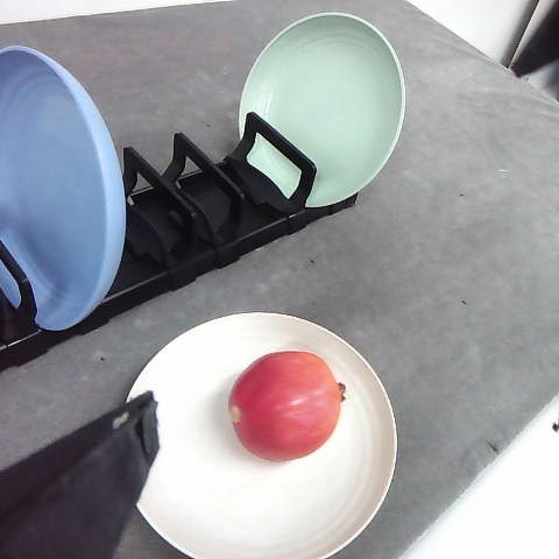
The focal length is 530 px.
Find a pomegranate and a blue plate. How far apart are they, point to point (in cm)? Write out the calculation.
Pomegranate: at (287, 396), depth ≈ 36.2 cm
Blue plate: at (48, 191), depth ≈ 41.7 cm
Gap in the image plane ≈ 24.5 cm
Depth gap = 41.7 - 36.2 = 5.5 cm
Total distance = sqrt(gap in the image plane^2 + depth gap^2) = sqrt(24.5^2 + 5.5^2) = 25.1 cm
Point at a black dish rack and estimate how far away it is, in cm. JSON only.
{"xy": [196, 220], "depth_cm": 45.5}
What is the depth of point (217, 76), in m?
0.74
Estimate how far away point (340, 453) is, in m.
0.42
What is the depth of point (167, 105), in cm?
66.6
